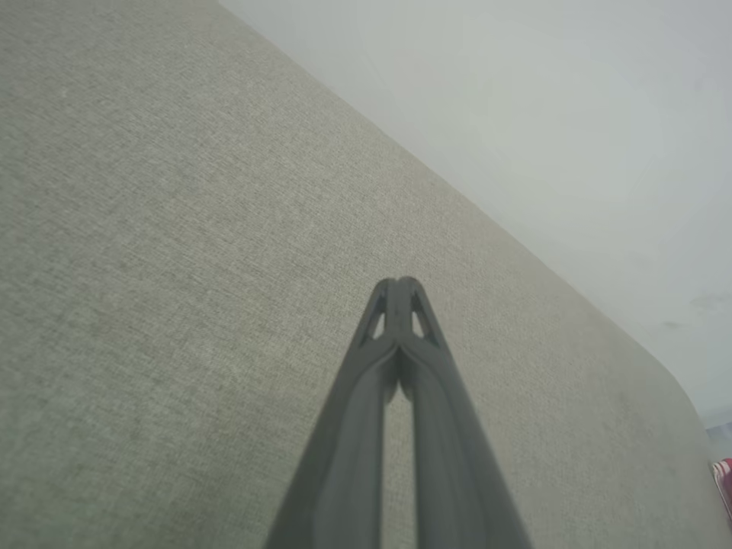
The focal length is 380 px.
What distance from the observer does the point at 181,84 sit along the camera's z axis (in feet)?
0.88

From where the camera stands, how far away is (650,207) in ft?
1.95

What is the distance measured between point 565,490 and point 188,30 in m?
0.46

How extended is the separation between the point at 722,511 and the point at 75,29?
0.76m

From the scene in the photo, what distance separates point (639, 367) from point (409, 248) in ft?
1.27

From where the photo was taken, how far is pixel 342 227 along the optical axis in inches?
10.79

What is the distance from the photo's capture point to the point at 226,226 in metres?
0.22

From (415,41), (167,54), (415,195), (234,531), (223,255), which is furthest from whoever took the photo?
(415,41)

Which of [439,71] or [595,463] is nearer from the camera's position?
[595,463]

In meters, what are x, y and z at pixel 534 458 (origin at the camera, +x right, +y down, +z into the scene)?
(0.117, 0.129, 0.252)

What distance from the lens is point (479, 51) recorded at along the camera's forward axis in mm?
508

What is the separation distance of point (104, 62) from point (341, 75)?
1.298 ft

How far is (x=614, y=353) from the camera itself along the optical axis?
429 mm

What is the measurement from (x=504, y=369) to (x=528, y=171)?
438 millimetres

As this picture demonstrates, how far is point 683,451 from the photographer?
0.39 meters

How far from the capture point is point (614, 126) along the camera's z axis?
1.733ft

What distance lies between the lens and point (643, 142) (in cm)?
53.3

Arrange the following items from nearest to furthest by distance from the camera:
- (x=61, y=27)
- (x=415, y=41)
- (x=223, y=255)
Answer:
(x=223, y=255) → (x=61, y=27) → (x=415, y=41)

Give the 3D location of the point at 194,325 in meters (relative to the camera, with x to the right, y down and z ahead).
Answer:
(-0.077, 0.023, 0.180)

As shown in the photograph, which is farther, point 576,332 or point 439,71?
point 439,71

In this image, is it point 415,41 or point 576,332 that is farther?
point 415,41

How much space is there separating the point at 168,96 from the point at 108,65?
0.04 m

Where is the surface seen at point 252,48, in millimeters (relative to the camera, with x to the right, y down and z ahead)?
(-108, -215, 360)
